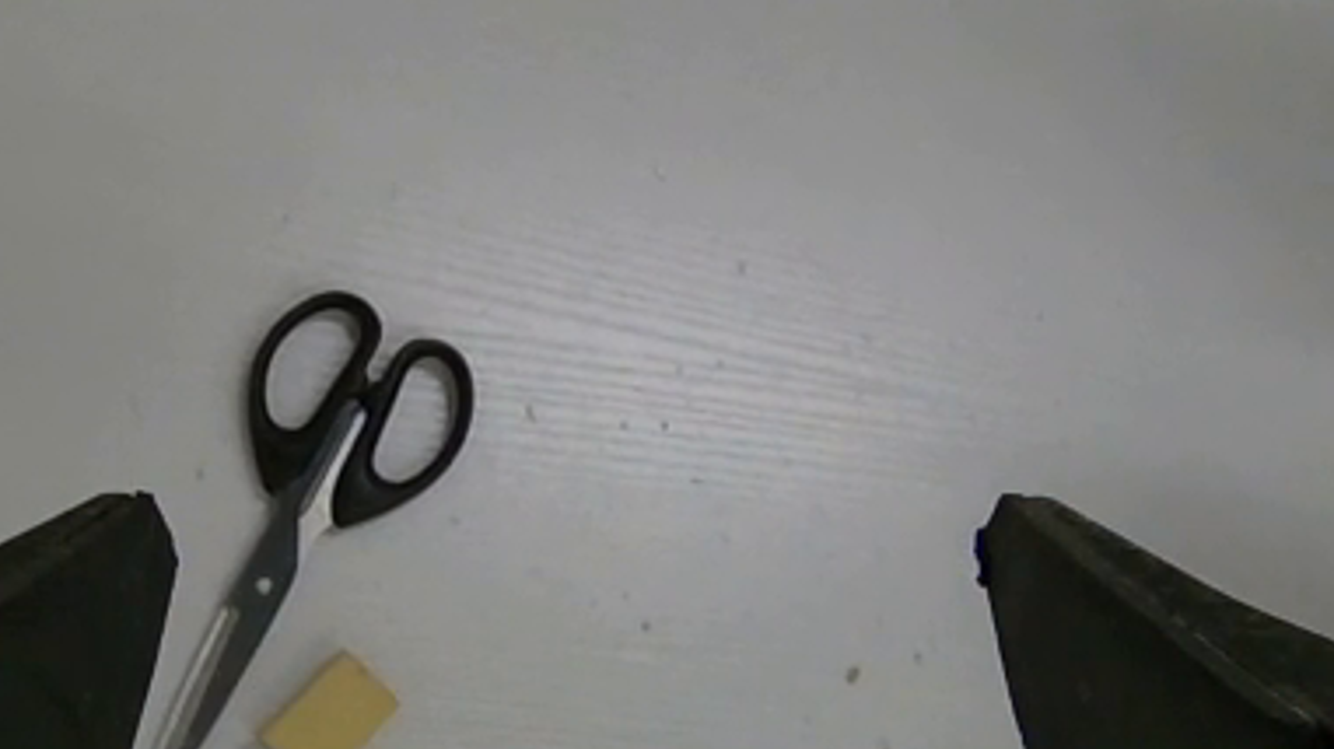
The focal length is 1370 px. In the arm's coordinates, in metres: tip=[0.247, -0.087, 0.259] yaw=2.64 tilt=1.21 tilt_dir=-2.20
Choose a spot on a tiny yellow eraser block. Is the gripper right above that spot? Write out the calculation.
Tiny yellow eraser block: at (344, 705)
Where the gripper would land: (316, 682)
Error right in the picture ≈ 0.008 m
Error up in the picture ≈ -0.006 m
Picture right, in the arm's axes = (cos(yaw), sin(yaw)) = (cos(2.64), sin(2.64)) = (-0.877, 0.481)
Picture up, in the arm's axes = (-sin(yaw), cos(yaw)) = (-0.481, -0.877)
Move = error right × picture right + error up × picture up = 0.008 × (-0.877, 0.481) + (-0.006) × (-0.481, -0.877) = (-0.004, 0.009) m
Target = tip + move = (0.247, -0.087) + (-0.004, 0.009) = (0.243, -0.078) m
Distance to move = √((-0.004)² + 0.009²) = 0.010 m
Lined up (within 0.02 m)? 0.010 < 0.02, so yes
